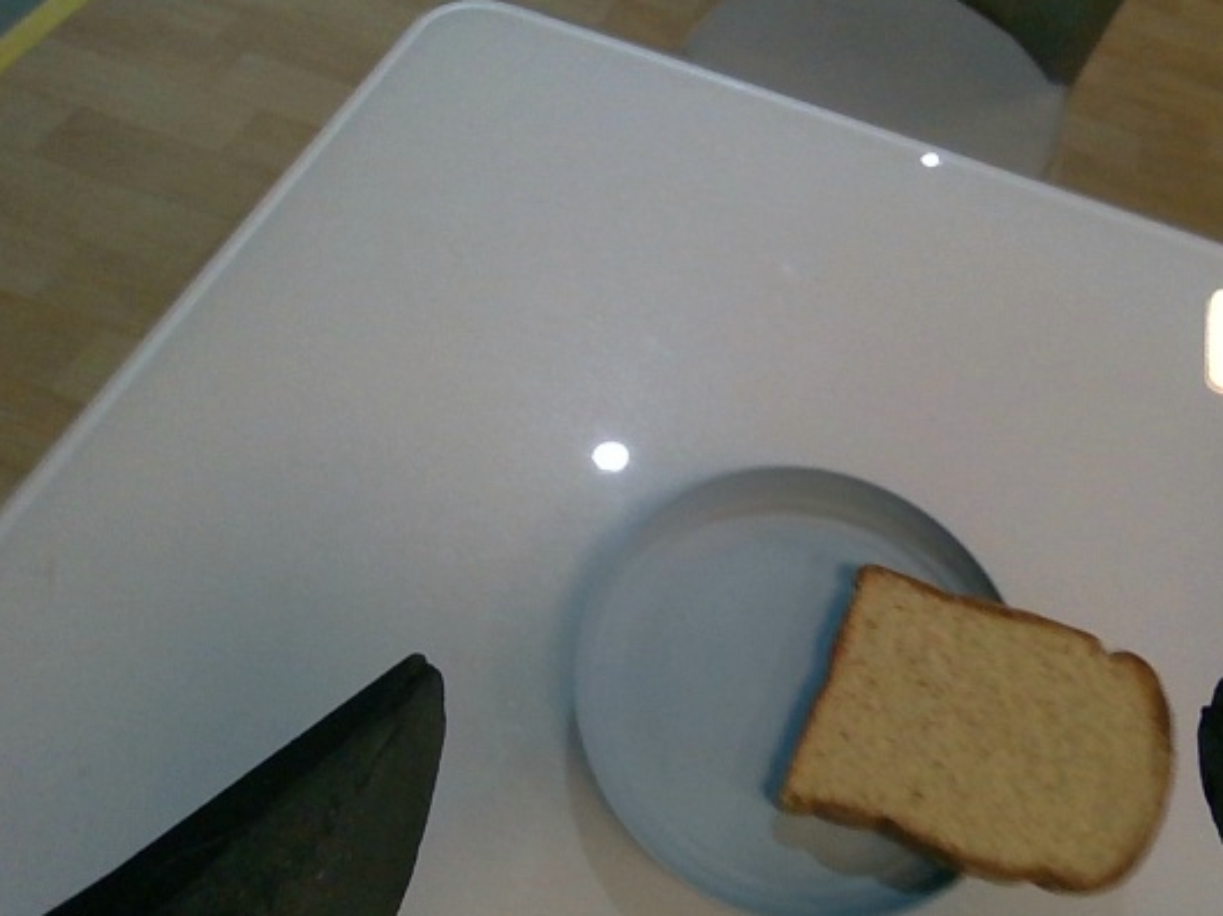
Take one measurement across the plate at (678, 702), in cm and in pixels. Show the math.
True size ≈ 20.4 cm
Edge pixels: (741, 906), (806, 469)
Size in the image = √((806 − 741)² + (906 − 469)²) = 442 px
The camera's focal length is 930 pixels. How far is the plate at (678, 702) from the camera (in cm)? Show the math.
Depth = focal length × true size ÷ size in the image = 930 × 20.4 ÷ 442 = 42.9 cm
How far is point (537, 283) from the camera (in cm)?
51.8
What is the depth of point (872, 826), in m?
0.376
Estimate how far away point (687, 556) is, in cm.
43.8
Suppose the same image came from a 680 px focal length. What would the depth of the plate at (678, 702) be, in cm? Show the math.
Depth = focal length × true size ÷ size in the image = 680 × 20.4 ÷ 442 = 31.4 cm
